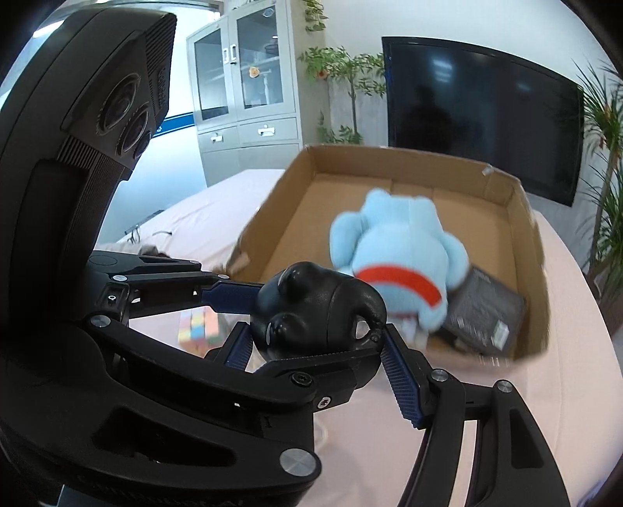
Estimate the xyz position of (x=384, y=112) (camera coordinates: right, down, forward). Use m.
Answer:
(0.422, -0.883, 1.167)

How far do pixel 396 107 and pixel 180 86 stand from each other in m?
1.416

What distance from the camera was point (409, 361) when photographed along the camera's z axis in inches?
3.17

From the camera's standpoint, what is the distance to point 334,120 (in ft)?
4.371

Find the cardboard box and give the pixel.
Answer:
(534, 249)

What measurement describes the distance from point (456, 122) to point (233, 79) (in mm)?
1233

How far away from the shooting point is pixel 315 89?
1.100m

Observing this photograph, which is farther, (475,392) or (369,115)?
(369,115)

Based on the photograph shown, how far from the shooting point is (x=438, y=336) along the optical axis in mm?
264

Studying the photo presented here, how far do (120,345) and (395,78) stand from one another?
4.225 ft

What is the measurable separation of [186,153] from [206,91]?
470mm

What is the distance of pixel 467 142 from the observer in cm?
86.5

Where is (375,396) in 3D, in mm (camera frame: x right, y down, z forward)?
(74, 155, 244)

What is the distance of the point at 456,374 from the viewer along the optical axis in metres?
0.245

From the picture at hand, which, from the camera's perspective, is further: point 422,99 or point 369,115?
point 369,115

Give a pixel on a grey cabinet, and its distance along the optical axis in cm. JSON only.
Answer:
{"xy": [249, 90], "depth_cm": 109.0}

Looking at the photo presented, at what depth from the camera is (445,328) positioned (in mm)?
251

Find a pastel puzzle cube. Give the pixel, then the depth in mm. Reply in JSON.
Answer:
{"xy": [198, 327], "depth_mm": 277}

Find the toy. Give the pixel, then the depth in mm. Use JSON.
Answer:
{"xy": [315, 316], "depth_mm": 97}

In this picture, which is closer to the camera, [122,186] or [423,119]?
[423,119]

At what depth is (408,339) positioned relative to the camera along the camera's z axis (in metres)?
0.276
